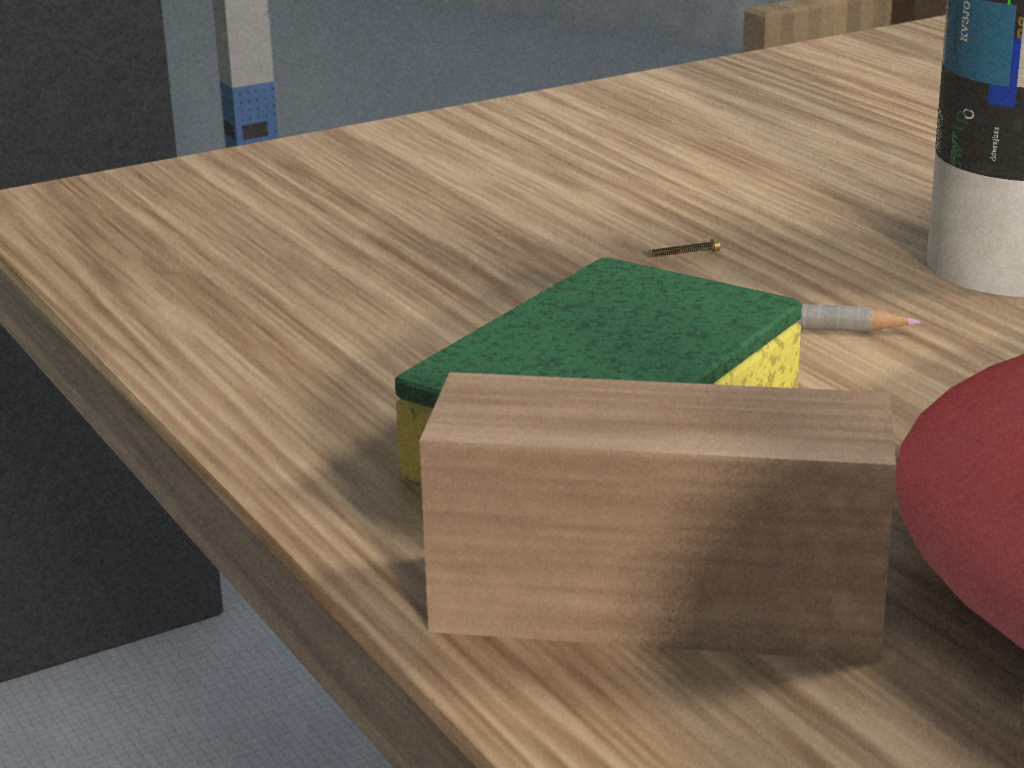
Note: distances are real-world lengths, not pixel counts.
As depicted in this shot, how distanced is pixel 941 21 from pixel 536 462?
61.4cm

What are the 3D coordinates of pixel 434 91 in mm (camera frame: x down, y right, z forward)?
(-523, -139, 3263)

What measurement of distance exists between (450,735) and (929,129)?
46.4cm

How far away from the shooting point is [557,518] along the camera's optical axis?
408 mm

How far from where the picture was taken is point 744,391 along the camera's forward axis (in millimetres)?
425

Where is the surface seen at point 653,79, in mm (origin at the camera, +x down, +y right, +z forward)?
(-142, 66, 853)

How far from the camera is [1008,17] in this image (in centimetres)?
56.9

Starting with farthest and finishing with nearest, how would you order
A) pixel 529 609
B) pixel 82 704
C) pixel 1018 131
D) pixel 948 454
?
pixel 82 704
pixel 1018 131
pixel 948 454
pixel 529 609

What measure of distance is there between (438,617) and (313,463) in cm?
9.5

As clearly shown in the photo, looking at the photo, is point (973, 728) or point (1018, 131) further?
point (1018, 131)

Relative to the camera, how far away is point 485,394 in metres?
0.43

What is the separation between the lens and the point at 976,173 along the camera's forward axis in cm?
59.5

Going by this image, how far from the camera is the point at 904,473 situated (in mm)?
453

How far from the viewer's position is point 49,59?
141.4cm

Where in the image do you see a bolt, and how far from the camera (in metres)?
[689, 248], 0.643 metres

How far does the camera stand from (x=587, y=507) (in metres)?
0.41

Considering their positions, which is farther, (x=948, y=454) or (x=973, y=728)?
(x=948, y=454)

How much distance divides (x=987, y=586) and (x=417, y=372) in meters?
0.16
